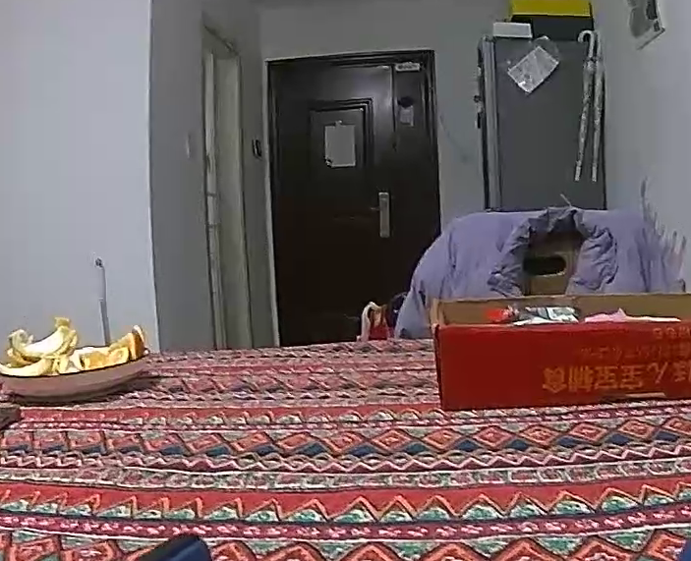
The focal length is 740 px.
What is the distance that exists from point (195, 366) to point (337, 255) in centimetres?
423.0

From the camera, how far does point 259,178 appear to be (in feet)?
16.19

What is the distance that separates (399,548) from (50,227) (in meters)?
3.01

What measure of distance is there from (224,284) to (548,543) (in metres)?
4.05

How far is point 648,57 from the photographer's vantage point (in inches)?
95.69

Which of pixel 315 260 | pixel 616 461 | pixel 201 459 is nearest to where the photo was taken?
pixel 616 461

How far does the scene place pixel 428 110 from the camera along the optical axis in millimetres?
4959

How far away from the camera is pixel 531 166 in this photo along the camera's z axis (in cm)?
323.0

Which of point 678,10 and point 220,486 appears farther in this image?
point 678,10

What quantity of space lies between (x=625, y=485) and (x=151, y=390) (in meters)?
0.50

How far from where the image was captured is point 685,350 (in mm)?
550

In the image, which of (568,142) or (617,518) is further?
(568,142)

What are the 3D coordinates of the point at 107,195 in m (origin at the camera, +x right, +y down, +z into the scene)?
(-1.006, -0.372, 2.980)

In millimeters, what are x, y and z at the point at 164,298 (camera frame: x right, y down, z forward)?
(-783, 65, 3113)

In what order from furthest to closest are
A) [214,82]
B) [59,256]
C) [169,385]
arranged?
[214,82] > [59,256] > [169,385]

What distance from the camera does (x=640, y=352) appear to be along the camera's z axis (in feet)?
1.82

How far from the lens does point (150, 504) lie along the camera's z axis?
1.335 ft

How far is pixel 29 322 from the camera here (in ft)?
10.03

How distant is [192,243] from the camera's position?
355.3 centimetres

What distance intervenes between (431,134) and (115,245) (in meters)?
2.64

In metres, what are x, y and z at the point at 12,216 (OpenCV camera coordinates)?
(-1.485, -0.309, 3.024)

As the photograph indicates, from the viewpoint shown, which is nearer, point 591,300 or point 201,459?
point 201,459

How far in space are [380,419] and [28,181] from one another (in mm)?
2874
